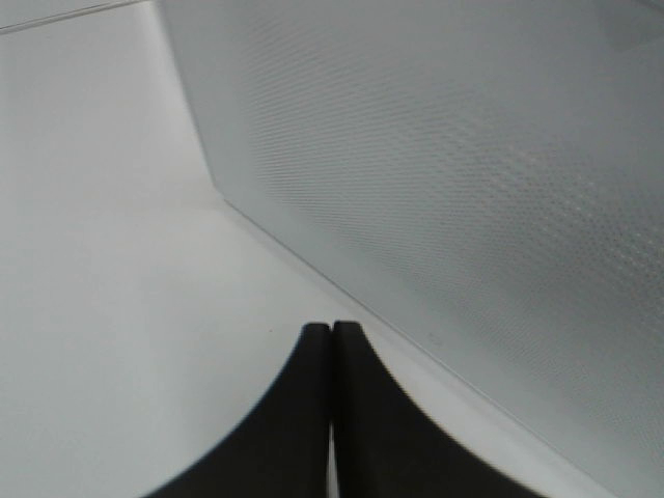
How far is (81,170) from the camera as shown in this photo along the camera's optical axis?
376 millimetres

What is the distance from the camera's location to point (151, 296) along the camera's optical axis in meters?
0.329

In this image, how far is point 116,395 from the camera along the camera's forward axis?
300mm

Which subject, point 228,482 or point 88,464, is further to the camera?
point 88,464

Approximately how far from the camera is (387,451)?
0.069 meters

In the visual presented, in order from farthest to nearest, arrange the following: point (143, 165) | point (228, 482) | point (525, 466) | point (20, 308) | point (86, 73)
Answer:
point (86, 73), point (143, 165), point (20, 308), point (525, 466), point (228, 482)

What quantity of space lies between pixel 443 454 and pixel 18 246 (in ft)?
1.175

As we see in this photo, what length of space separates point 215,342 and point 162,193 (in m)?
0.119

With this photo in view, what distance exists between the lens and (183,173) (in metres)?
0.374

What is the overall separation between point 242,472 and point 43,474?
11.05 inches

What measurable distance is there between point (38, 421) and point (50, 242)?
117 millimetres

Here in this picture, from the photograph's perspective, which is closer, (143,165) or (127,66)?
(143,165)

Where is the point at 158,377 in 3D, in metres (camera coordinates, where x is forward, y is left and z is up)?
(0.304, 0.102, -0.089)

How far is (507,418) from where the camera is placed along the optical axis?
0.292 metres

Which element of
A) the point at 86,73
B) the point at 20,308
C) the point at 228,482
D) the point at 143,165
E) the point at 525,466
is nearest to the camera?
the point at 228,482

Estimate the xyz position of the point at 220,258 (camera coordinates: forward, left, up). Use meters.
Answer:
(0.342, 0.073, -0.022)

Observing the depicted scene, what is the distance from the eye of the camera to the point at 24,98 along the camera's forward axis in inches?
16.12

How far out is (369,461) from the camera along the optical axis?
6.6 cm

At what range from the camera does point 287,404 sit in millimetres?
82

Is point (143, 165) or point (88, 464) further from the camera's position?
point (143, 165)

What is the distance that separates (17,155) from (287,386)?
0.379 metres

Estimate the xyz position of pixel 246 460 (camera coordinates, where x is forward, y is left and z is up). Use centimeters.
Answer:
(6.7, 1.1, -3.0)

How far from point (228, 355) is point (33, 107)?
0.259 meters
